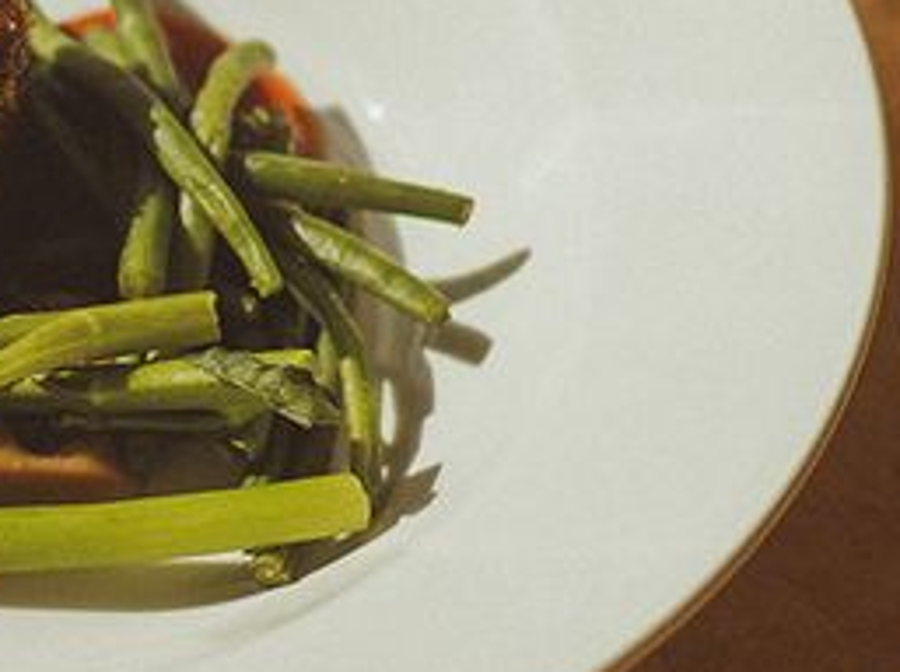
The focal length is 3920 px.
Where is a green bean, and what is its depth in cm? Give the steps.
Pixel: (169, 152)
Endpoints: (54, 26), (281, 285)
Apparent size = sqrt((281 - 54)^2 + (285 - 26)^2) = 344 px
True size ≈ 4.8 cm
Distance = focal length * true size / apparent size = 3920 * 4.8 / 344 = 54.7 cm
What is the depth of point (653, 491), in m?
0.47
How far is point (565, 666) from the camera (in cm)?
45.6
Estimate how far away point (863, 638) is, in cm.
50.3
